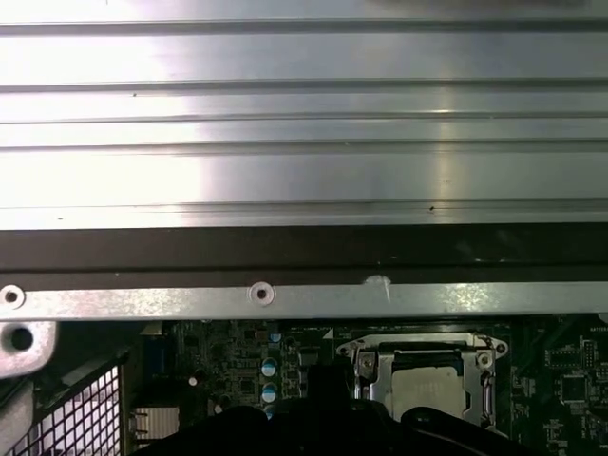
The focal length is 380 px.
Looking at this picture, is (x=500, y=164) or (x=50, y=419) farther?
(x=500, y=164)

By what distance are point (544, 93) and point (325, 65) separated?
5.84 inches

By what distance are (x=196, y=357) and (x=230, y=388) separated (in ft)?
0.090

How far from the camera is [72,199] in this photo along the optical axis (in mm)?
240

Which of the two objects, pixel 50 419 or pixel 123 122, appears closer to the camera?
pixel 50 419

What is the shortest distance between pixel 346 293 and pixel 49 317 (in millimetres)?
60

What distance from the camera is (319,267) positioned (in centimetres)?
7.5

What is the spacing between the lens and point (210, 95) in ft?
0.795

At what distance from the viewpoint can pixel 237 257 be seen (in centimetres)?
7.4

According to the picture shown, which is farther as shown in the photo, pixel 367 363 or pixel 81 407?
pixel 367 363

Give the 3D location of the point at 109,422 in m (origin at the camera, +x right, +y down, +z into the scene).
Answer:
(-0.092, 0.090, 0.178)

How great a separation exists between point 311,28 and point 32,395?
0.796ft

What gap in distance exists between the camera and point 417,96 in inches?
9.76

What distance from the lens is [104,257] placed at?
0.241 ft

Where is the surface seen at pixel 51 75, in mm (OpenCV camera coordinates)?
(-162, -102, 240)

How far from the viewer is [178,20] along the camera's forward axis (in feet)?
0.790

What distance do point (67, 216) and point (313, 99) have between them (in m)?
0.177

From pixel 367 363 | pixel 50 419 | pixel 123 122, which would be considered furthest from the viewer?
pixel 123 122

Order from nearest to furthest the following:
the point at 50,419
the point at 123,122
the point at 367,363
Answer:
the point at 50,419
the point at 367,363
the point at 123,122

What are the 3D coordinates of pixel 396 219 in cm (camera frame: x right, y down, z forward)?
(6.4, -0.9, 25.6)

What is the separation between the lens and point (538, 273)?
7.5cm

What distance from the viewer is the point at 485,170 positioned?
0.256m

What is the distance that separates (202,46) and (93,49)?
70 mm
